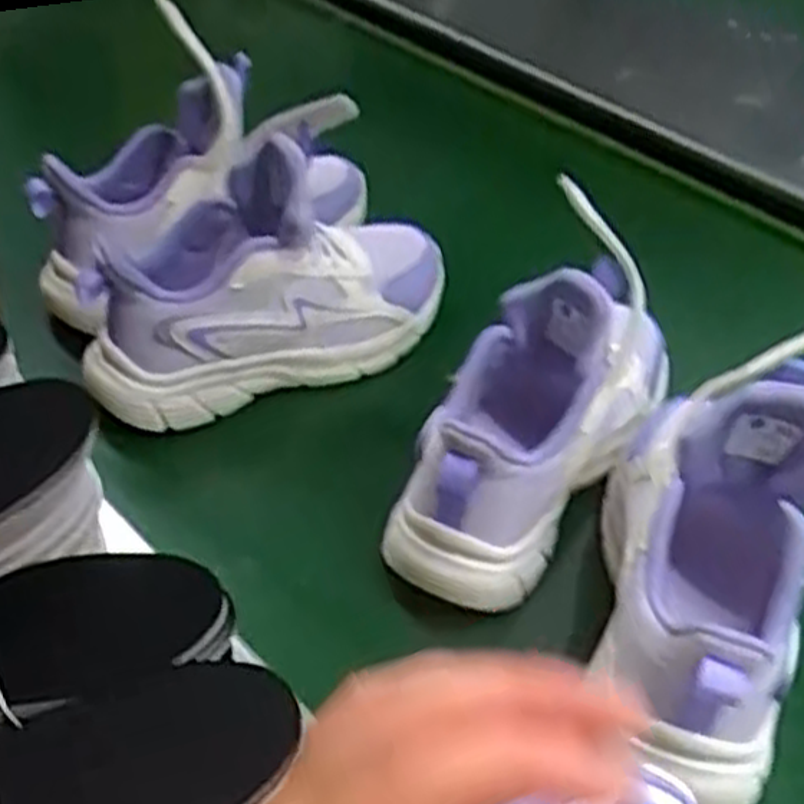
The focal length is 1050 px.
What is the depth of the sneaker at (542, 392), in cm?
53.5
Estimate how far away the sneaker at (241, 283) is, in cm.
60.9
